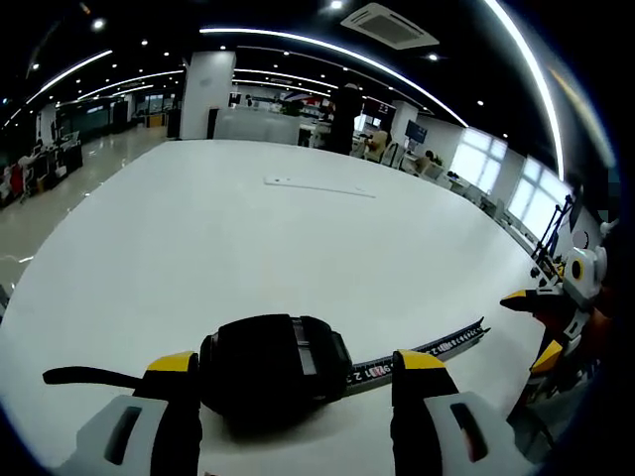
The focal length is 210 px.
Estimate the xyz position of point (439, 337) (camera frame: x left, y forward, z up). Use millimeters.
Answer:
(-162, 204, -106)

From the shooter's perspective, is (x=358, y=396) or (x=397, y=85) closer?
(x=358, y=396)

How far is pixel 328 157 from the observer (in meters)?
0.862

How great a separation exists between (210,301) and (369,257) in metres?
0.226

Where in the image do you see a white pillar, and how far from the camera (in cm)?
(203, 94), 378.1 cm

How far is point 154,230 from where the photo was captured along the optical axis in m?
0.244

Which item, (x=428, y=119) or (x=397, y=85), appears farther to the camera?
(x=428, y=119)

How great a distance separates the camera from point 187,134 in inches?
162.43

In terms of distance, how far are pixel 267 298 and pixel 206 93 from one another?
5934mm

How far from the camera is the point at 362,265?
0.286 m

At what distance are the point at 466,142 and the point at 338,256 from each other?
655.8 centimetres

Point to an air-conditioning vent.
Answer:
(387, 24)

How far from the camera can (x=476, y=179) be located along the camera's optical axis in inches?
156.28

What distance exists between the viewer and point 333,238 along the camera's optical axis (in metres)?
0.324

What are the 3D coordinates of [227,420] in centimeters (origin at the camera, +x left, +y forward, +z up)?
(5.5, 10.5, -12.1)

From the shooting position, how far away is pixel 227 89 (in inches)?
157.73

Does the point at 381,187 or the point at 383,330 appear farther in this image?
the point at 381,187

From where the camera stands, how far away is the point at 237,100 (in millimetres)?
4692

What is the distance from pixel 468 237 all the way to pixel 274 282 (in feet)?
2.123
